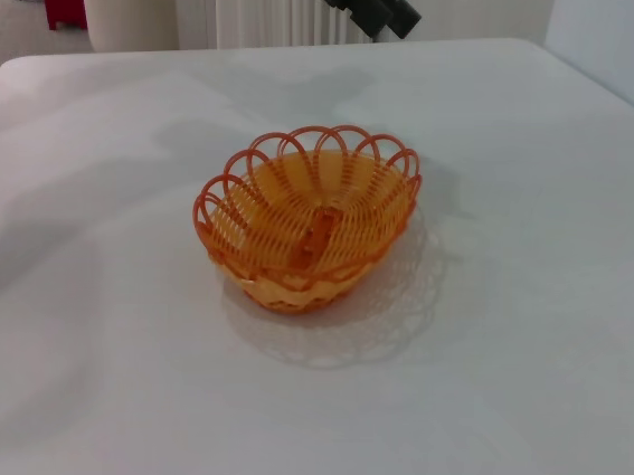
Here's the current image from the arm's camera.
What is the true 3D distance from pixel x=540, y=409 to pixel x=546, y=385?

about 0.7 inches

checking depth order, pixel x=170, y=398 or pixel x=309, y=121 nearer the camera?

pixel x=170, y=398

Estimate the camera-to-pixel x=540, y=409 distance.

about 12.4 inches

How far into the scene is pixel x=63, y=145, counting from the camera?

about 20.8 inches

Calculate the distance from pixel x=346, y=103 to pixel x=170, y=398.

about 14.5 inches

